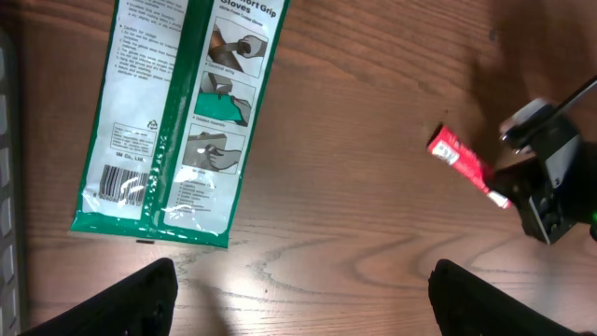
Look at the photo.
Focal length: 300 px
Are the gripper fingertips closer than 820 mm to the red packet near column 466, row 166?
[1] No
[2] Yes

[2] Yes

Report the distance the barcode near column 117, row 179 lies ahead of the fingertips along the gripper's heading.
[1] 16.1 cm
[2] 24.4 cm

[1] 16.1 cm

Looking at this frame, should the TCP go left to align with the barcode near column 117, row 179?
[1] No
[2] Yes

[2] Yes

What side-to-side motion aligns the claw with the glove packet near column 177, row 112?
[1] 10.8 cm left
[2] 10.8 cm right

[1] 10.8 cm left

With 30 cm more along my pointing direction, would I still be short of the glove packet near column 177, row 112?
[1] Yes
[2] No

[2] No

